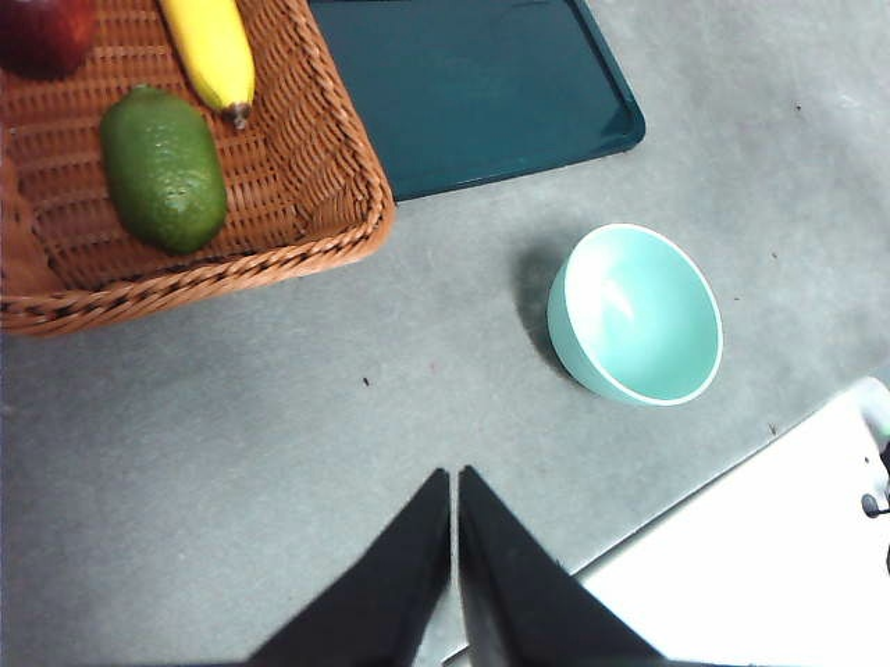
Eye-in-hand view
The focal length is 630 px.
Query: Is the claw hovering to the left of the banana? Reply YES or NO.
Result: NO.
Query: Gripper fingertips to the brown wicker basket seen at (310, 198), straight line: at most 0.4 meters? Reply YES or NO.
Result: YES.
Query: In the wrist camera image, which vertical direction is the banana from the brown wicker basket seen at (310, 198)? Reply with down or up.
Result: Up.
